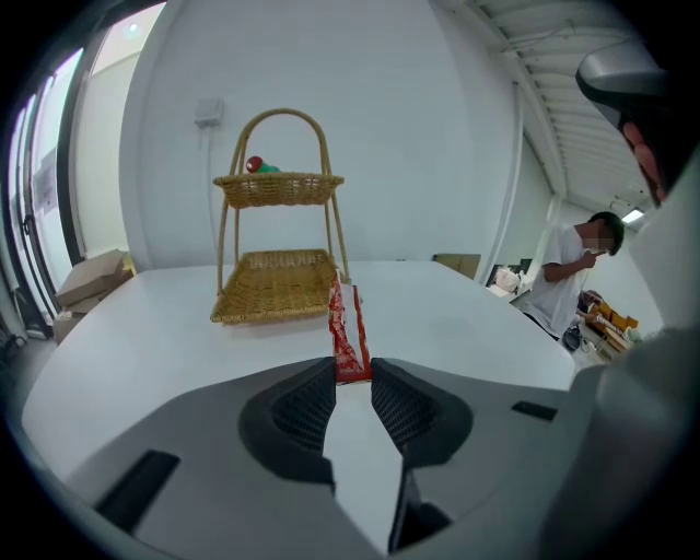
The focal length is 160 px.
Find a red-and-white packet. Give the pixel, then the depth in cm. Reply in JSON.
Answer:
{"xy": [348, 328], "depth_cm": 12.0}

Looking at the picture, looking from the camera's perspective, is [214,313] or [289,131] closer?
[214,313]

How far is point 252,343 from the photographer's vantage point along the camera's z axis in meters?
0.217

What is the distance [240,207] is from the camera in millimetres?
187

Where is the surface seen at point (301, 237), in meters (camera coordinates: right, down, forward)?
(-0.189, -0.147, 0.586)

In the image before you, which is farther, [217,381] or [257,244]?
[257,244]

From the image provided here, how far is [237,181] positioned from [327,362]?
20.5 cm

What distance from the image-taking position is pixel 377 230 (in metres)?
0.702

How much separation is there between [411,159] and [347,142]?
30.3 cm

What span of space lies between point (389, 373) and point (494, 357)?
0.295m

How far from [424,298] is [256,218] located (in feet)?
1.890

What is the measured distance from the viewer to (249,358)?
195mm

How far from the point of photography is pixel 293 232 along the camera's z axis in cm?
56.7

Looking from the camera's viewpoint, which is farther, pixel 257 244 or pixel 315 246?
pixel 315 246

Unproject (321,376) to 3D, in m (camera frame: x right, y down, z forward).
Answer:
(-0.016, 0.052, 0.078)

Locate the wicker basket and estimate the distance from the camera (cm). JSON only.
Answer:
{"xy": [273, 287], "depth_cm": 32.1}

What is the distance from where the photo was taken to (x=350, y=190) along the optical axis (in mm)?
585

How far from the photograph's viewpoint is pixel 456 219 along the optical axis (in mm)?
869

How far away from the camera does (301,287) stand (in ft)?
1.104
